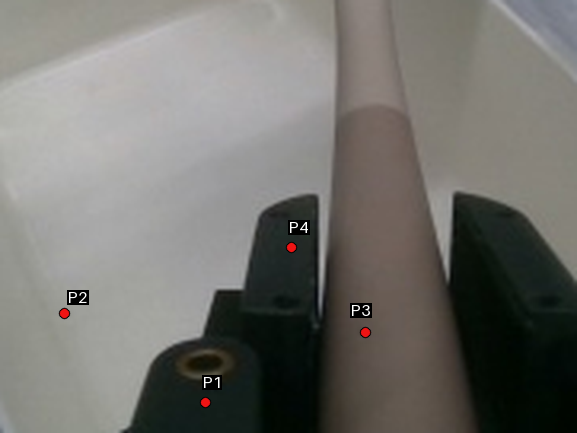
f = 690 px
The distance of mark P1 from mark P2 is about 9.4 in.
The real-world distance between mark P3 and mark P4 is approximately 0.6 in.
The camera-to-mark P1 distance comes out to 2.6 in.
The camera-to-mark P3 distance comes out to 3.1 in.
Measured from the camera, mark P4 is 3.5 in away.
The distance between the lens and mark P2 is 11.3 in.
